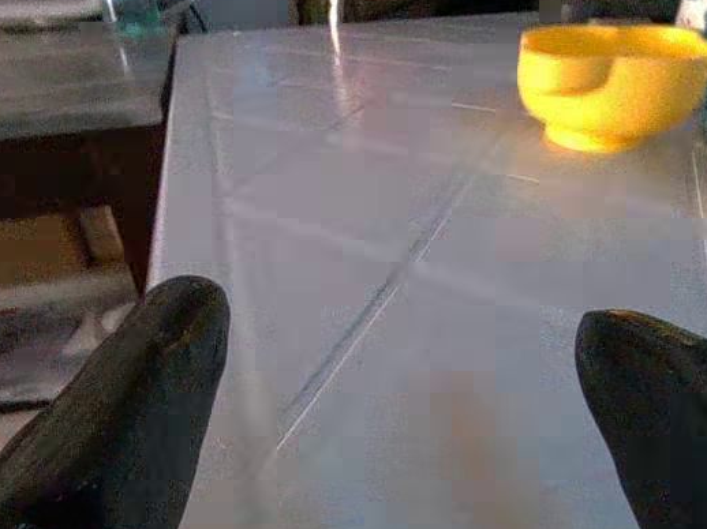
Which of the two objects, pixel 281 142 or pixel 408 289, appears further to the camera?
pixel 281 142

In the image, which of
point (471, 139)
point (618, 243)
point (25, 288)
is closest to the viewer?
point (618, 243)

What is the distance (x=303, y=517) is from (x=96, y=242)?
3.315 ft

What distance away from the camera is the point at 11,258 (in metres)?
0.987

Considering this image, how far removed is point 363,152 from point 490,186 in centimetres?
8.4

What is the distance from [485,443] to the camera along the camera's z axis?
144mm

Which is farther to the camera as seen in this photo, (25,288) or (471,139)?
(25,288)

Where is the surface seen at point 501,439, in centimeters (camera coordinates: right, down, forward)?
(4.0, 4.7, 14.5)

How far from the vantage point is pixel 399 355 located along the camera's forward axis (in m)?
0.177

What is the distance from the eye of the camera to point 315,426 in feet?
0.502

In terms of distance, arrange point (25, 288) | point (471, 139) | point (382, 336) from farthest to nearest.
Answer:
point (25, 288)
point (471, 139)
point (382, 336)

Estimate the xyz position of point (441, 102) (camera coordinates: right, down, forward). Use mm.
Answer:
(66, -120, 412)

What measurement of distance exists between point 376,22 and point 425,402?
648 mm

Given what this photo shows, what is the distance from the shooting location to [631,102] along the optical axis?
0.284 m

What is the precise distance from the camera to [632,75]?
27.4 centimetres

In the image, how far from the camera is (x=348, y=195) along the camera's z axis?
28.2 cm

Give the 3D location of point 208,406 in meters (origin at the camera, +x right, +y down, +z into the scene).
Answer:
(-0.024, 0.024, 0.092)

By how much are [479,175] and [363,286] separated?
123 mm

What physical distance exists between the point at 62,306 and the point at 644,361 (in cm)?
105.5

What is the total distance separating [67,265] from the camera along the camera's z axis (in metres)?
1.020

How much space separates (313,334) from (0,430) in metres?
0.922

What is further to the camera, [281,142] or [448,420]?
[281,142]

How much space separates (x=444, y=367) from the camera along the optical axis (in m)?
0.171
